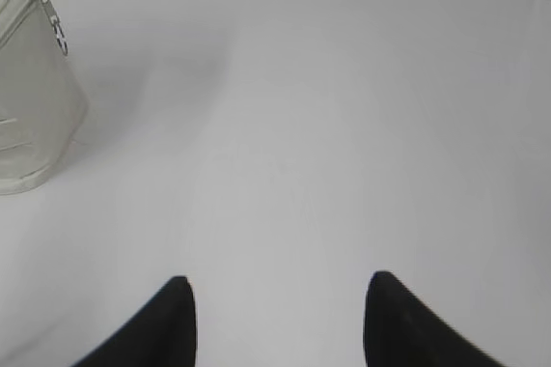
fingertips to the bag at (19, 107), forward component along the tool axis only?
[A] 25.1 cm
[B] 8.4 cm
[C] 14.5 cm
[D] 43.4 cm
Answer: A
By how much, and which way, is the bag at (19, 107) off to the side of the gripper?
[A] right: 18.4 cm
[B] left: 18.4 cm
Answer: B
